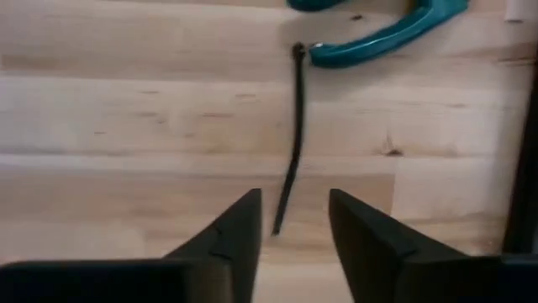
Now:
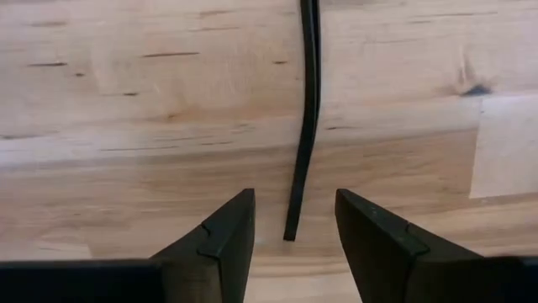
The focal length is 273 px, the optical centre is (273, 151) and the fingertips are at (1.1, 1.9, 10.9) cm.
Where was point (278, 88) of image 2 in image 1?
[276, 140]
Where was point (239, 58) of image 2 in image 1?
[256, 121]
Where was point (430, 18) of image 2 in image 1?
[369, 111]
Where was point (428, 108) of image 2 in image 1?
[364, 161]
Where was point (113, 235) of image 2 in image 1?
[161, 222]
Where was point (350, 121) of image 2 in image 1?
[316, 164]
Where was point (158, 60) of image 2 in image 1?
[209, 118]
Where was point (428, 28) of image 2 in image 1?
[366, 115]
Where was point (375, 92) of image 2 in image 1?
[333, 148]
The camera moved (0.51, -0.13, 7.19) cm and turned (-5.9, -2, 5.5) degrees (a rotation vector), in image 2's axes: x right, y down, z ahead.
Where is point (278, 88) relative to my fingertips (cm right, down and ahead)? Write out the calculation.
Same point in image 1: (276, 140)
Lens distortion: small
Corrected for the turn = (276, 140) rotated by (5.9, 2, -5.5) degrees = (283, 111)
Parallax in y = 111 − 88 = 23 px
Pixels from centre = 111 − 151 = -40 px
Depth = (focal length × move down − pixels from centre × move ahead) ÷ parallax = (273 × (-0.13) − (-40) × 7.19) ÷ 23 = (-35.49 − (-287.6)) ÷ 23 = 252.11 ÷ 23 = 11.0 cm
Right of the camera = (x − centre x) × depth ÷ focal length = (278 − 273) × 11.0 ÷ 273 = 0.2 cm
Down from the camera = (y − centre y) × depth ÷ focal length = (88 − 151) × 11.0 ÷ 273 = -2.5 cm
From the fingertips = (right, down, depth) − fingertips = (0.2, -2.5, 11.0) − (1.1, 1.9, 10.9) = (-0.9, -4.4, 0.1) cm
Between the fingers? no
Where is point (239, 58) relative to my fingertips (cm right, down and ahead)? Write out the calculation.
Same point in image 1: (256, 121)
Lens distortion: small
Corrected for the turn = (256, 121) rotated by (5.9, 2, -5.5) degrees = (261, 94)
Parallax in y = 94 − 58 = 36 px
Pixels from centre = 94 − 151 = -57 px
Depth = (focal length × move down − pixels from centre × move ahead) ÷ parallax = (273 × (-0.13) − (-57) × 7.19) ÷ 36 = (-35.49 − (-409.83)) ÷ 36 = 374.34 ÷ 36 = 10.4 cm
Right of the camera = (x − centre x) × depth ÷ focal length = (239 − 273) × 10.4 ÷ 273 = -1.3 cm
Down from the camera = (y − centre y) × depth ÷ focal length = (58 − 151) × 10.4 ÷ 273 = -3.5 cm
From the fingertips = (right, down, depth) − fingertips = (-1.3, -3.5, 10.4) − (1.1, 1.9, 10.9) = (-2.4, -5.4, -0.5) cm
Between the fingers? no
